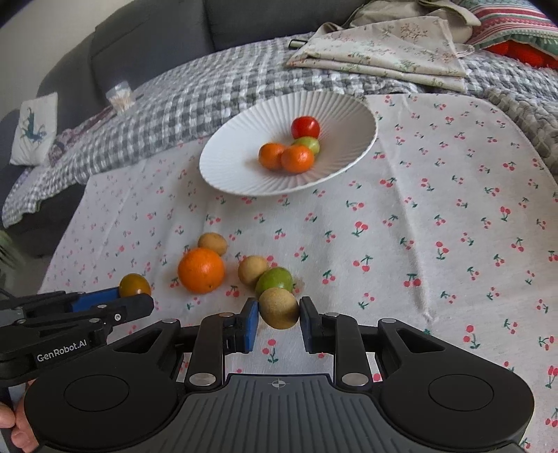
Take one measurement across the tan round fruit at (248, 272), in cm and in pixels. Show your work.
Actual size ≈ 2.8 cm
Opposite edges: (241, 281), (262, 256)
Size in pixels = sqrt((262 - 241)^2 + (281 - 256)^2) = 33 px
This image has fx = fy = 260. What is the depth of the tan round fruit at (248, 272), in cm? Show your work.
Depth = focal length * actual size / size in pixels = 260 * 2.8 / 33 = 22.1 cm
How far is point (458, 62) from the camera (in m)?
0.277
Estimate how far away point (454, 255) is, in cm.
18.6
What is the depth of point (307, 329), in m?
0.101
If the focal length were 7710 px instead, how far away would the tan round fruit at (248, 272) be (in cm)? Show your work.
Depth = focal length * actual size / size in pixels = 7710 * 2.8 / 33 = 654.2 cm
